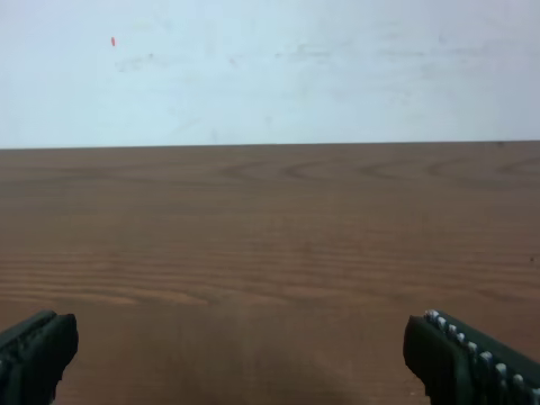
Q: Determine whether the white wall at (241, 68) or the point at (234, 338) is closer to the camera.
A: The point at (234, 338)
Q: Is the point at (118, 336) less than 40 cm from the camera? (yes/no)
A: Yes
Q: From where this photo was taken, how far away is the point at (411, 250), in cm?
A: 38.5 cm
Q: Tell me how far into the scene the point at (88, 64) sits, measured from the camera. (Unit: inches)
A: 21.0 in
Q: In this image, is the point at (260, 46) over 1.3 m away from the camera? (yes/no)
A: No
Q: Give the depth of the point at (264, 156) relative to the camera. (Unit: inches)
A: 22.6 in
